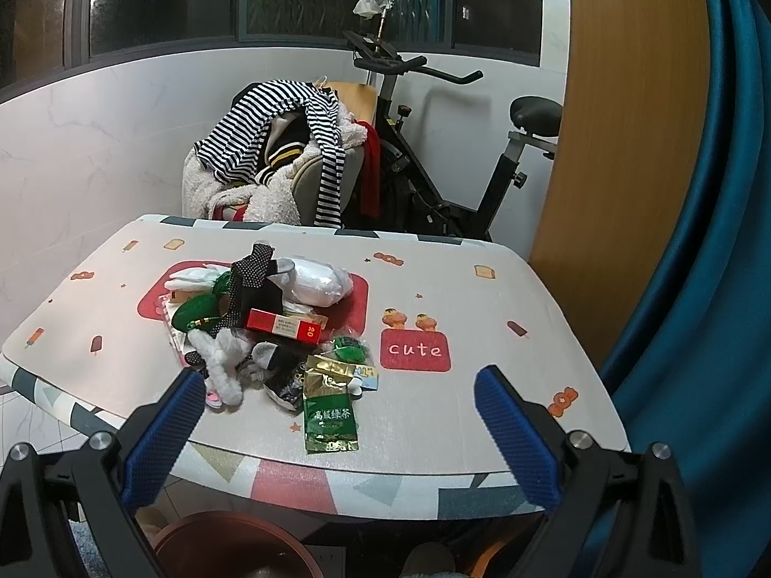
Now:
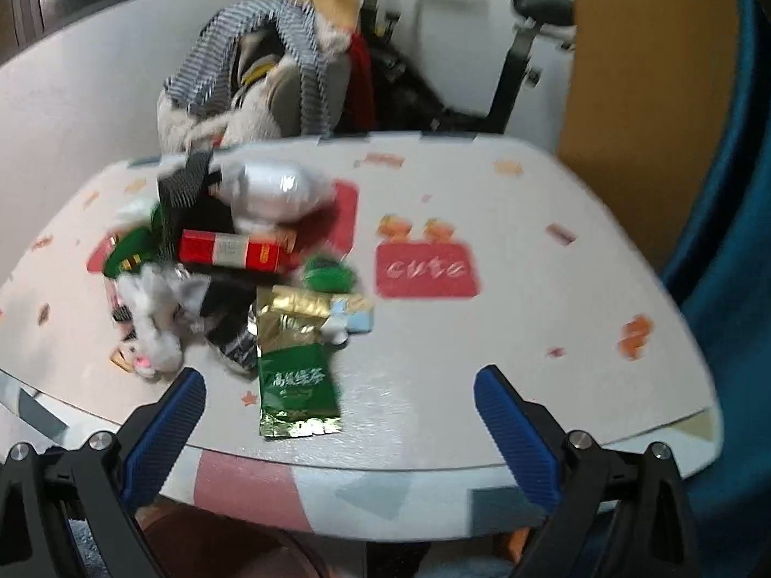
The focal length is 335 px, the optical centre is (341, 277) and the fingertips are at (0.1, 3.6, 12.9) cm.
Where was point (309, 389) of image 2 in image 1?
[340, 422]
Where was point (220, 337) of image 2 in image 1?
[275, 384]
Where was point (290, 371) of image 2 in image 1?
[327, 410]
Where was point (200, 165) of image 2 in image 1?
[264, 257]
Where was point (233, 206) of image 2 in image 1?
[283, 291]
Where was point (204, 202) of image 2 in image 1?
[266, 286]
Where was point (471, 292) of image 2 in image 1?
[445, 368]
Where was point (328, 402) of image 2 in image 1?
[352, 431]
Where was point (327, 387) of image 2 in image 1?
[352, 421]
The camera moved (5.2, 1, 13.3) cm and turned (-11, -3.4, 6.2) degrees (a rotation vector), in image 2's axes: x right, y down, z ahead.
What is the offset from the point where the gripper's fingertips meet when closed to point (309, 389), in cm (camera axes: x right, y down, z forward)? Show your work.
In image 1: (340, 422)
Lens distortion: small
With the camera's turn undone = (340, 422) rotated by (11, 3.4, -6.2) degrees = (371, 349)
Shift in x = 371 - 309 = 62 px
Pixels from centre = 371 - 341 = 30 px
Depth = (focal length × move right - pixels from centre × move ahead) / shift = (335 × 5.2 - 30 × 13.3) / 62 = (1742 - 399) / 62 = 1343 / 62 = 21.7 cm
Right of the camera ≈ -2.2 cm
Down from the camera ≈ 7.5 cm
From the fingertips = (right, down, depth) - fingertips = (-2.2, 7.5, 21.7) - (0.1, 3.6, 12.9) = (-2.3, 3.9, 8.8) cm
Between the fingers? no
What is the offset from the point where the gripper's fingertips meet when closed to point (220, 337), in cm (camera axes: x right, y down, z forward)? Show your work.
In image 1: (275, 384)
Lens distortion: small
With the camera's turn undone = (275, 384) rotated by (11, 3.4, -6.2) degrees = (306, 321)
Shift in x = 306 - 220 = 86 px
Pixels from centre = 306 - 341 = -35 px
Depth = (focal length × move right - pixels from centre × move ahead) / shift = (335 × 5.2 - (-35) × 13.3) / 86 = (1742 - (-465.5)) / 86 = 2207.5 / 86 = 25.7 cm
Right of the camera ≈ -9.8 cm
Down from the camera ≈ 4.8 cm
From the fingertips = (right, down, depth) - fingertips = (-9.8, 4.8, 25.7) - (0.1, 3.6, 12.9) = (-9.9, 1.2, 12.8) cm
Between the fingers? no
